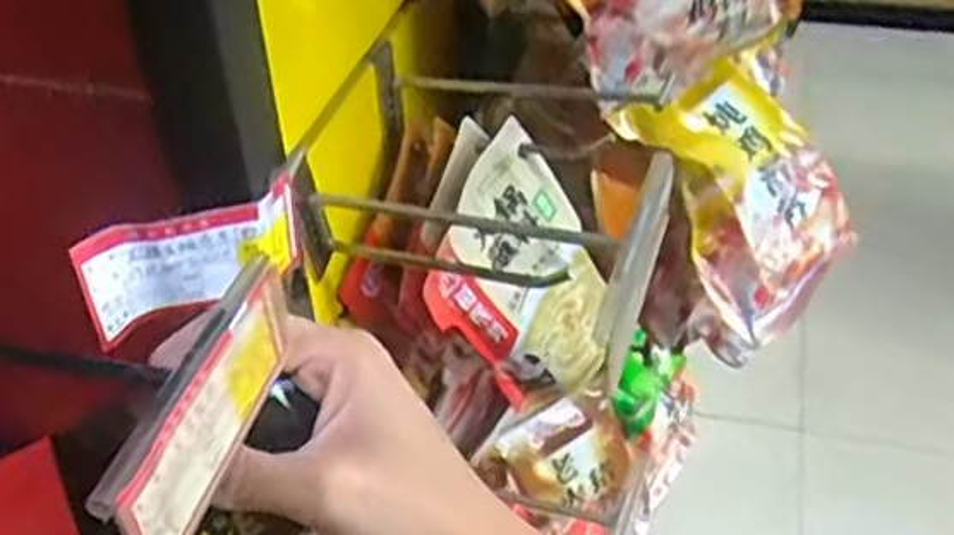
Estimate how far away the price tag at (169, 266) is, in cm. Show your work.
Edges: (84, 301), (293, 208)
Physical span ≈ 7.9 cm
Apparent span = √((293 - 84)² + (301 - 208)²) = 229 px
Focal length ≈ 1000 px
Depth = focal length × physical span / apparent span = 1000 × 7.9 / 229 = 34.5 cm
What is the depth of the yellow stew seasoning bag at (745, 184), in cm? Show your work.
Edges: (630, 104), (765, 344)
Physical span ≈ 17.1 cm
Apparent span = √((765 - 630)² + (344 - 104)²) = 275 px
Depth = focal length × physical span / apparent span = 1000 × 17.1 / 275 = 62.2 cm
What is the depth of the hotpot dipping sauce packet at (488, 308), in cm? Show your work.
Edges: (514, 116), (515, 376)
Physical span ≈ 14.8 cm
Apparent span = √((515 - 514)² + (376 - 116)²) = 260 px
Depth = focal length × physical span / apparent span = 1000 × 14.8 / 260 = 56.9 cm
